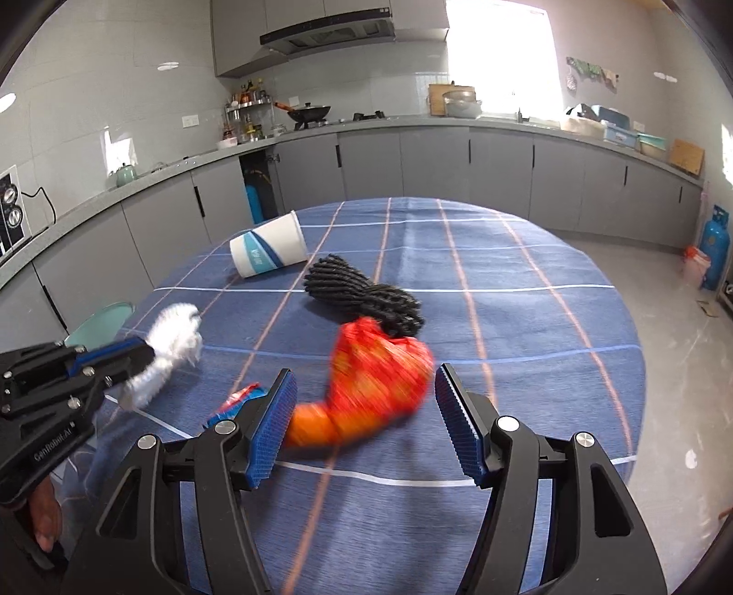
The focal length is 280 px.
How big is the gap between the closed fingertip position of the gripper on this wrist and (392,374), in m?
0.018

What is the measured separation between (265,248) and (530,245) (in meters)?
0.324

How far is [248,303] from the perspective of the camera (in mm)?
283

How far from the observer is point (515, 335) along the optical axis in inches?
7.70

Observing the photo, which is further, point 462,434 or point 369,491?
point 369,491

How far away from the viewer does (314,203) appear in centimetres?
184.5

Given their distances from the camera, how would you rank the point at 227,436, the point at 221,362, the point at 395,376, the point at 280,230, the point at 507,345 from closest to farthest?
the point at 227,436, the point at 395,376, the point at 507,345, the point at 221,362, the point at 280,230

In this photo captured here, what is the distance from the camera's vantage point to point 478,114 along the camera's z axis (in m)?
1.375

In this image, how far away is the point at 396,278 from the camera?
288 mm

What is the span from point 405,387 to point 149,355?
0.494 ft

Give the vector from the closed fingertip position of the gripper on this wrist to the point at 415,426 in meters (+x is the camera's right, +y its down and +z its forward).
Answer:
(0.028, 0.034, 0.016)

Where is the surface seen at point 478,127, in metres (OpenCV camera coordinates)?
(0.693, -1.035, 1.358)

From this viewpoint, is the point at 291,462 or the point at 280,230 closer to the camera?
the point at 291,462

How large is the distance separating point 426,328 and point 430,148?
163.2 centimetres

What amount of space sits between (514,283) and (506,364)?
11.1 centimetres

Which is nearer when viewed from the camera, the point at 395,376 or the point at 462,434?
the point at 462,434

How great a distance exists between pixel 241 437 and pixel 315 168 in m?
1.875

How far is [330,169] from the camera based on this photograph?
1687mm

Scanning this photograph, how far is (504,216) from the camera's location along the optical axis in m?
0.395

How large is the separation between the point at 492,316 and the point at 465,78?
2.291 m

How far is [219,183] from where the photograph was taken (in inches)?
46.17

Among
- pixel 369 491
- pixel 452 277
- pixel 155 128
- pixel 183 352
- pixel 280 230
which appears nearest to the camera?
pixel 369 491

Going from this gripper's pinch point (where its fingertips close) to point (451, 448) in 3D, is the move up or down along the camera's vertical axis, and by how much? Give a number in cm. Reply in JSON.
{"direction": "down", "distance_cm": 4.2}

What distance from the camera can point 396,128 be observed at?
1.468 metres

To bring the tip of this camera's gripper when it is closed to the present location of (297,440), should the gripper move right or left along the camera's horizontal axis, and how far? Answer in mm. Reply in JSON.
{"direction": "left", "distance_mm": 32}

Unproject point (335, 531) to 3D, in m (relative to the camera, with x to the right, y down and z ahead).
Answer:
(-0.012, 0.103, 0.094)

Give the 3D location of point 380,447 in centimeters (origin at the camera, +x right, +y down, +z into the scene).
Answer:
(0.9, 7.8, 13.5)
